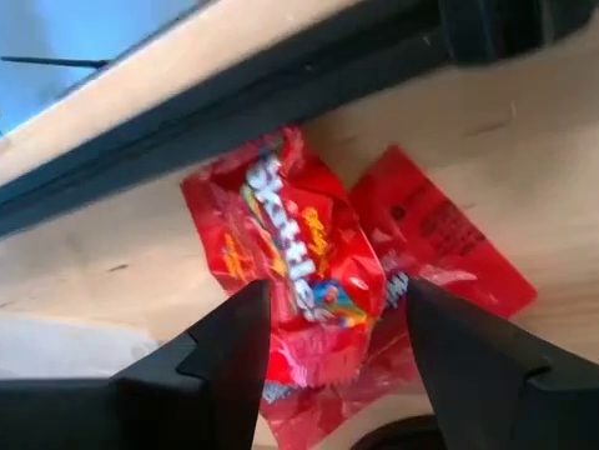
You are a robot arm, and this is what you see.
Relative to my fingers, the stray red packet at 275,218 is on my left.
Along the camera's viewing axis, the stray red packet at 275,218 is 12.1 cm out.
